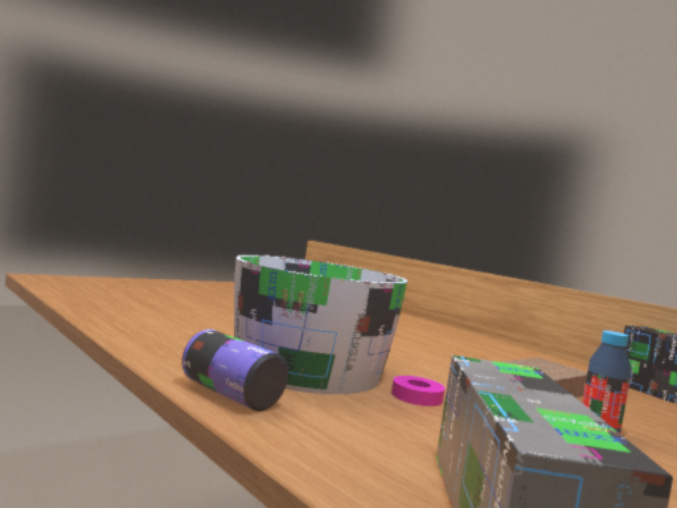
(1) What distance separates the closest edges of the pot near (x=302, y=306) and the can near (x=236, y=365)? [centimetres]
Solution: 2.8
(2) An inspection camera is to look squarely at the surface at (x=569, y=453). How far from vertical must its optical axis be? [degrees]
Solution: 1
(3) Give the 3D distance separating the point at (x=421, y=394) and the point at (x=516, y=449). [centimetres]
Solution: 40.3
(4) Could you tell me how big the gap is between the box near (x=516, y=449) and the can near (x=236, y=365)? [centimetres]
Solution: 18.2
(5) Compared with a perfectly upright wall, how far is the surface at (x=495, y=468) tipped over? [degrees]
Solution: 0
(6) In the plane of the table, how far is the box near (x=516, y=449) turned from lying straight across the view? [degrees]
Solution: 87
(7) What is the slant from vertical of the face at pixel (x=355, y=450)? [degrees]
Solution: 90
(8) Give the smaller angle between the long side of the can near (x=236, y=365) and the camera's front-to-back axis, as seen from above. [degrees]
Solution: 51
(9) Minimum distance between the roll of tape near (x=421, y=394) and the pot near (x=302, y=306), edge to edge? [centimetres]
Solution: 2.0
